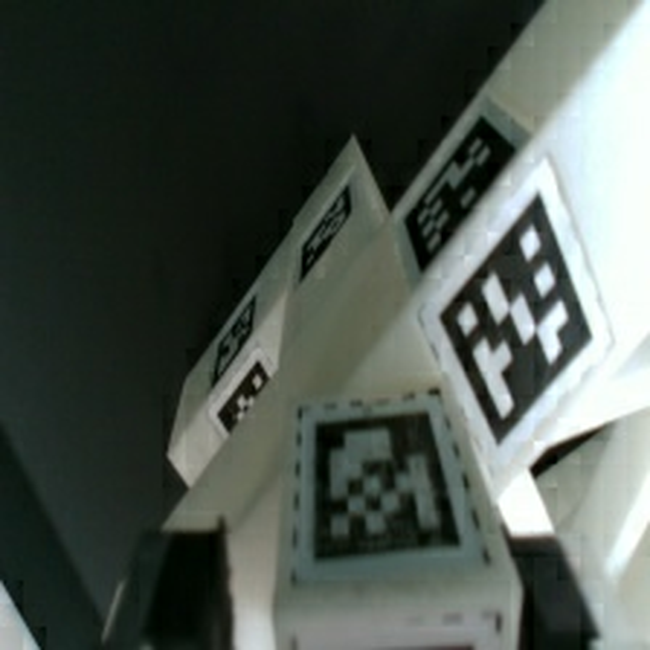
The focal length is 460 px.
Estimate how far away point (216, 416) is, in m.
0.151
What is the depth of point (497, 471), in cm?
8.8
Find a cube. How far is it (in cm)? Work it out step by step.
Location: (390, 538)
Edges: (282, 520), (494, 520)
Span in the image = 494 − 282 = 212 px
Physical span ≈ 2.9 cm
Distance from the camera = focal length × physical span / span in the image = 460 × 2.9 / 212 = 6.3 cm
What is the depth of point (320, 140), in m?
0.168
